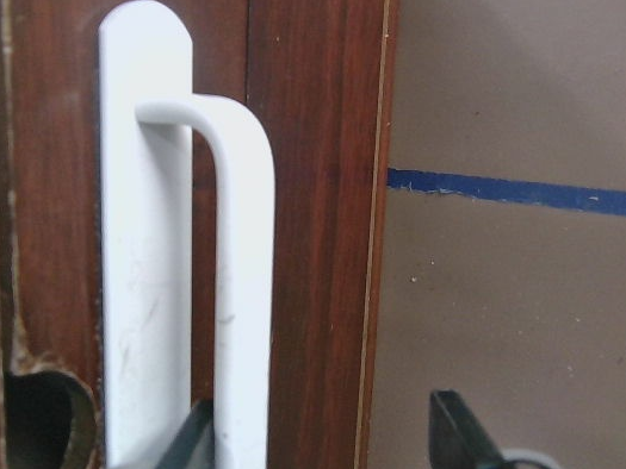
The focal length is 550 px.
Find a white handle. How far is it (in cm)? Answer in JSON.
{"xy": [144, 38], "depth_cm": 13.0}
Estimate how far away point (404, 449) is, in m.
0.28
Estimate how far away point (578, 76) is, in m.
0.22
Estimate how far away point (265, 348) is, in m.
0.13
